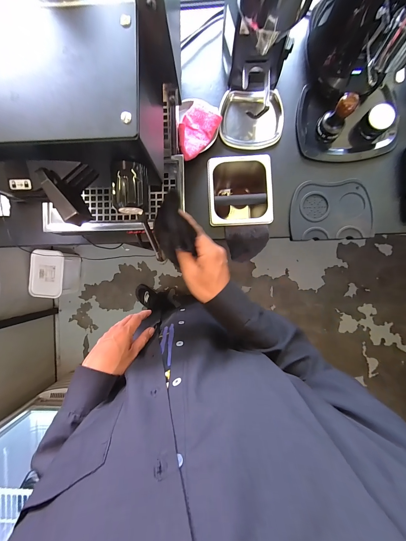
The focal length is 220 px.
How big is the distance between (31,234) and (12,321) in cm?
90.2

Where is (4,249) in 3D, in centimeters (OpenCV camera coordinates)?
(-93.1, -9.6, 103.2)

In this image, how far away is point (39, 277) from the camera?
135.6 cm

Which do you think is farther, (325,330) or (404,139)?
(325,330)

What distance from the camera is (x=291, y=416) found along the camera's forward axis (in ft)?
0.695

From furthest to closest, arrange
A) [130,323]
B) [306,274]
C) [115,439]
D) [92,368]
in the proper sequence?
[306,274] > [130,323] > [92,368] > [115,439]

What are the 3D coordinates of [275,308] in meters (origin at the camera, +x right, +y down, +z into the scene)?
(0.482, 0.252, 1.468)

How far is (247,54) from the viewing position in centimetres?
48.6

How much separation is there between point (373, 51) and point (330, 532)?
0.690 meters

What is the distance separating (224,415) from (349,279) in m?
1.554

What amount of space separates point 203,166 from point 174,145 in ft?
0.379

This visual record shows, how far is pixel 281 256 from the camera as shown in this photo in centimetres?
142.9

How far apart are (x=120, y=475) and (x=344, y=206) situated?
653 mm

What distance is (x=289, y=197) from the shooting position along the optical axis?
0.562 m

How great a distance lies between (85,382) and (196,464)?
253 mm

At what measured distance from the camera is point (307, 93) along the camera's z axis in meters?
0.554

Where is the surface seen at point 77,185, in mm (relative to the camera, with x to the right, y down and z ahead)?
(-153, -103, 270)

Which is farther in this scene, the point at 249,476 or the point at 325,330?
the point at 325,330

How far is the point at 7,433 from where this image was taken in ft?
3.215

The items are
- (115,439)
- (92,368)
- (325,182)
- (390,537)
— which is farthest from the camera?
(325,182)

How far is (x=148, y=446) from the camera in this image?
197mm

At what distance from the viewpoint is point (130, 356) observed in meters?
0.403
